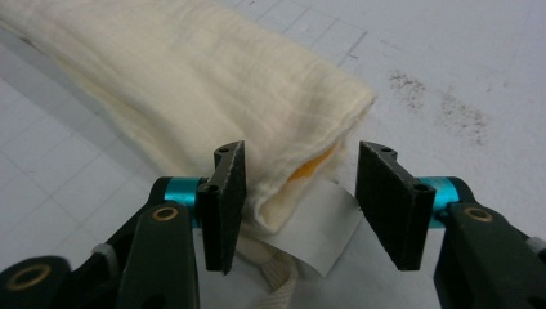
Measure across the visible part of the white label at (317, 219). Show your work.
Physical size ~ 2.9 cm
Edges: (294, 256), (339, 185)
Size in pixels = sqrt((339 - 294)**2 + (256 - 185)**2) = 84 px
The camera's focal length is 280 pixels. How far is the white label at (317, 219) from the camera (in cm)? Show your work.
Distance from the camera = focal length * physical size / size in pixels = 280 * 2.9 / 84 = 9.7 cm
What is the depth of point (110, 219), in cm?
10.6
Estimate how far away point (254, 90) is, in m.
0.116
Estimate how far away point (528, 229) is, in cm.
10.4
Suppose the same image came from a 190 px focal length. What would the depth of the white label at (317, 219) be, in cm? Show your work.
Distance from the camera = focal length * physical size / size in pixels = 190 * 2.9 / 84 = 6.6 cm
